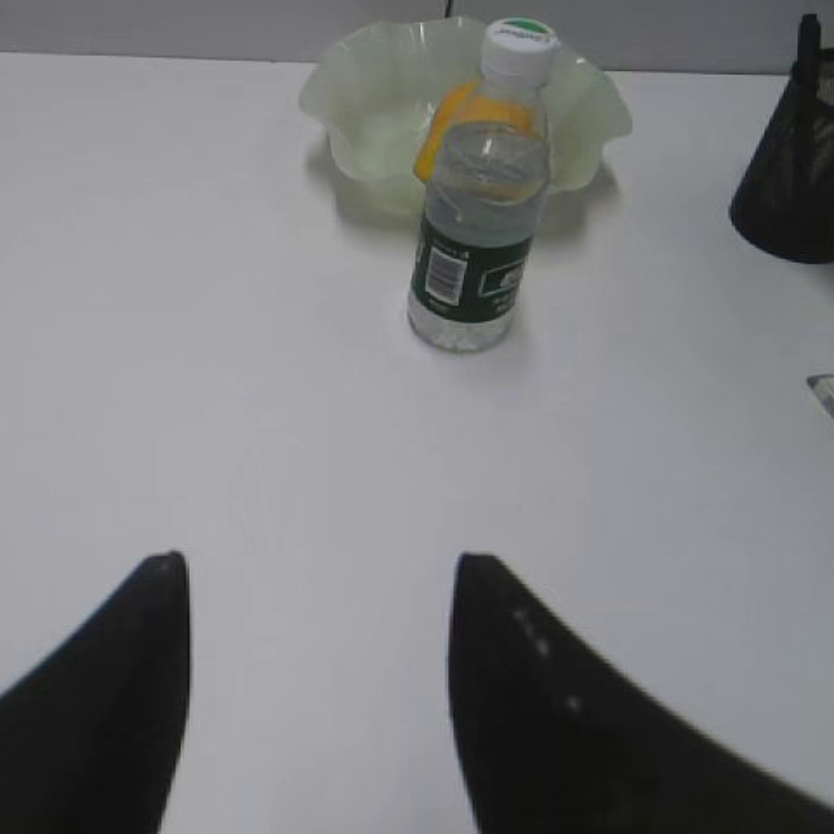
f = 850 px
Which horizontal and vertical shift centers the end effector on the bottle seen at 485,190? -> Approximately 0.083 m right and 0.018 m up.
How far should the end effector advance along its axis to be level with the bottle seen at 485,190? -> Close to 0.310 m.
